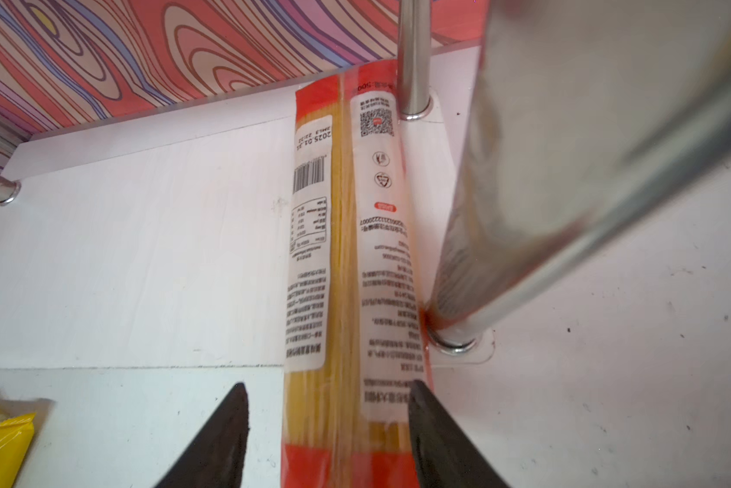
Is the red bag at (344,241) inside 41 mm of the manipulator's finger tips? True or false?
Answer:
False.
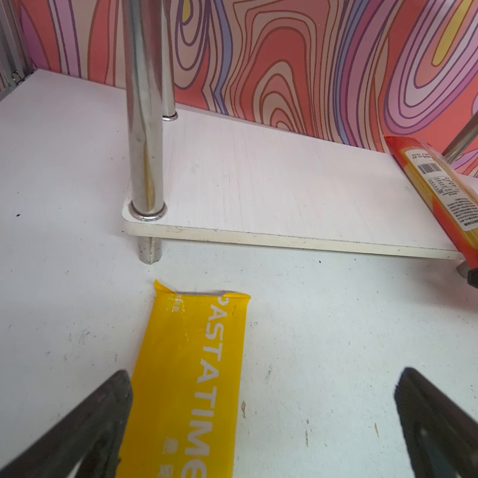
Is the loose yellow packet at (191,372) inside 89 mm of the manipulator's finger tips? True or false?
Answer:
False.
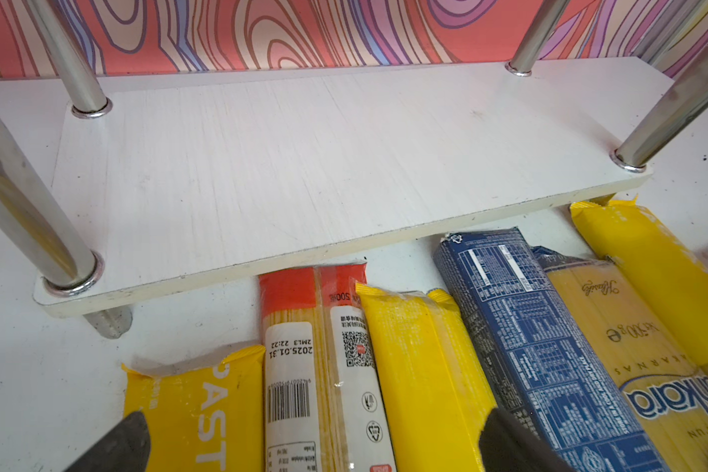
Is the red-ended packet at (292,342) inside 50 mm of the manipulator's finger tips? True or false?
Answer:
False.
